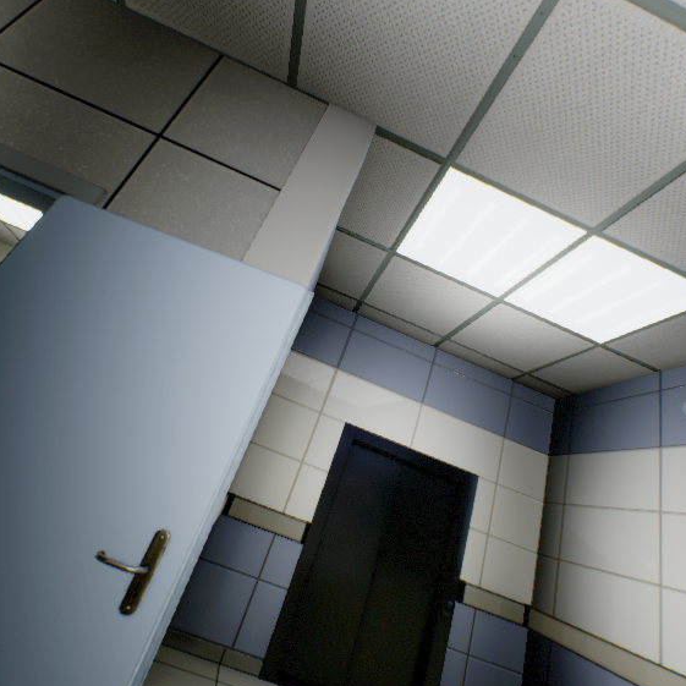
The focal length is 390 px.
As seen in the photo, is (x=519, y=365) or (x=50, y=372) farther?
(x=519, y=365)

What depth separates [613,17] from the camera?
1.46 m

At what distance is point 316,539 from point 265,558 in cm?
45

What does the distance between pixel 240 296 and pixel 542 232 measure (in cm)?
203

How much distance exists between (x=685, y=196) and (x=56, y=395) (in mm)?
2964

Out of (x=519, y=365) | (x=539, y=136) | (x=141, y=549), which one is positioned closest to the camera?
(x=141, y=549)

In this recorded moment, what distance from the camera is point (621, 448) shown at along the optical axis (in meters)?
3.51

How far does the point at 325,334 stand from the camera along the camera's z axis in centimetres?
426

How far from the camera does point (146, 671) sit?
117 cm

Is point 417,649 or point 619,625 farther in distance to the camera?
point 417,649

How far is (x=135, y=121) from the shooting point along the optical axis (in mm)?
1906

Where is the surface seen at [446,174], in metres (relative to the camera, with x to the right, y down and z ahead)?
(0.64, -1.04, 2.35)

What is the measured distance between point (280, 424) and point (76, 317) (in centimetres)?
260

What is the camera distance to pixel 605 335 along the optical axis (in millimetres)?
3234

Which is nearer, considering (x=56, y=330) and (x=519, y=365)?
(x=56, y=330)

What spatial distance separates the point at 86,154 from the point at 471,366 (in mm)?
3992

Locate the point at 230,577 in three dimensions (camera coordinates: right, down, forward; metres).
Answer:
(-0.94, 1.96, 3.37)

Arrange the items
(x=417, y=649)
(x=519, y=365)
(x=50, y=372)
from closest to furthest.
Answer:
(x=50, y=372) < (x=417, y=649) < (x=519, y=365)

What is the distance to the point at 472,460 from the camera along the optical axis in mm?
4166

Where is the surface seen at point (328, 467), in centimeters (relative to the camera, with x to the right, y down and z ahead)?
(-14, 120, 383)

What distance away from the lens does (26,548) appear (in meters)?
1.18

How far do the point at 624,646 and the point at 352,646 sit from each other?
2090mm

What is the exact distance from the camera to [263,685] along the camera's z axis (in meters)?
3.09
